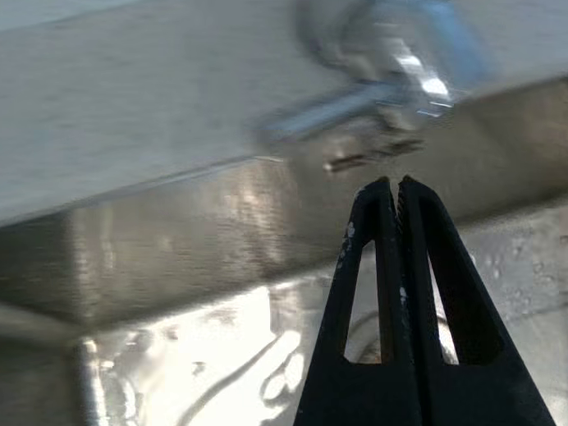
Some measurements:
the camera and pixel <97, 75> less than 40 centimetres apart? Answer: Yes
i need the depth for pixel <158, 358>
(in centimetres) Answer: 46.3 centimetres
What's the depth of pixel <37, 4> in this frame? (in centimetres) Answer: 28.4 centimetres
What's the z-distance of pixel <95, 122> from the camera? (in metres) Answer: 0.266 metres
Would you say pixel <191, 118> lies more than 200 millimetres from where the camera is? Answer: Yes
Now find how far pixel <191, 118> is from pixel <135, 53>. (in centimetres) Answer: 4.4 centimetres
